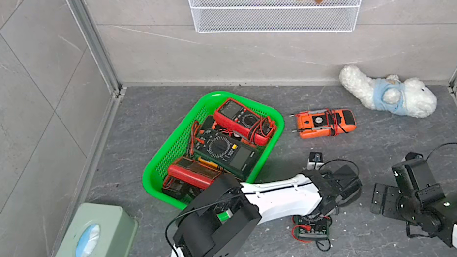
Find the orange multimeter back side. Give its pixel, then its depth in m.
(316, 124), 1.076 m
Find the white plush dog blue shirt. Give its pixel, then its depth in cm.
(379, 94), 108.5 cm
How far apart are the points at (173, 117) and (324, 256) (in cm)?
61.9
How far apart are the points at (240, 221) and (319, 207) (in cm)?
21.8
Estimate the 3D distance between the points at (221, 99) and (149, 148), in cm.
25.8
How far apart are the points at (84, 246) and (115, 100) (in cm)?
58.9
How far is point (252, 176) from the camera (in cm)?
89.9
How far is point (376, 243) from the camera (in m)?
0.889
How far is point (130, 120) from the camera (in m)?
1.141
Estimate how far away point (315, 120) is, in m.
1.086
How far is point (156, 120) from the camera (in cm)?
113.5
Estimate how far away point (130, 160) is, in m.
1.046
